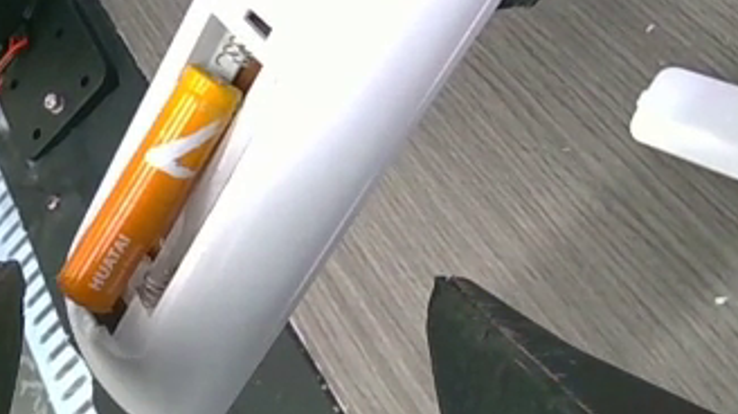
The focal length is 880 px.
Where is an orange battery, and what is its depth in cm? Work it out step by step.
Position in the image: (142, 203)
Edges: (82, 304), (219, 82)
Span in pixels = √((219 - 82)² + (304 - 82)²) = 261 px
Real span ≈ 4.2 cm
Depth = focal length · real span / span in pixels = 880 · 4.2 / 261 = 14.2 cm
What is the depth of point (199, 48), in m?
0.138
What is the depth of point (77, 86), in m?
0.452
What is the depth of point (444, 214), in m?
0.327
